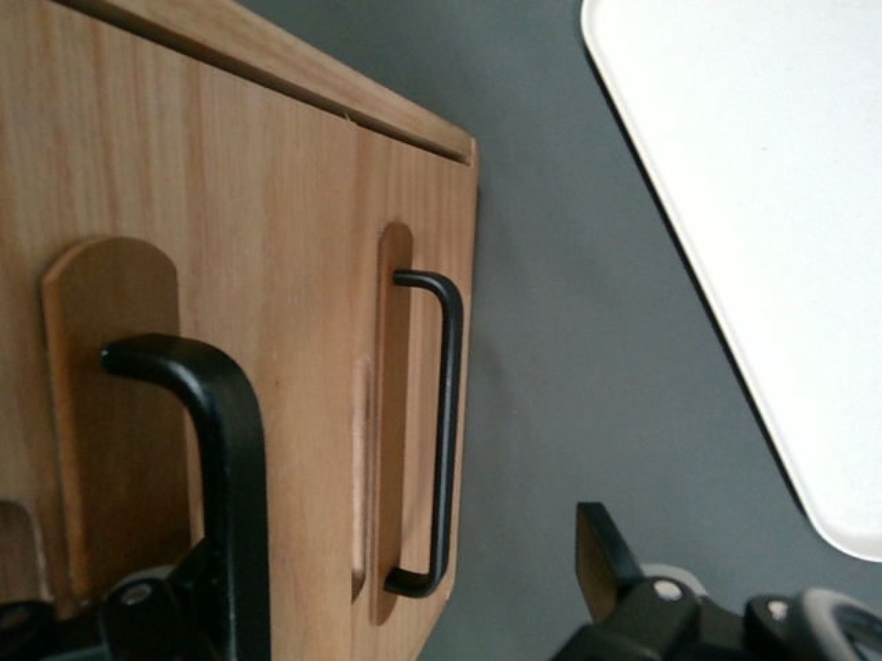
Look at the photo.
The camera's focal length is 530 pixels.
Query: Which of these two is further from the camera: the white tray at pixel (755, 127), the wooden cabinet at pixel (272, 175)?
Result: the white tray
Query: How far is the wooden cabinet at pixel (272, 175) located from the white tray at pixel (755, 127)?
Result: 27.9 centimetres
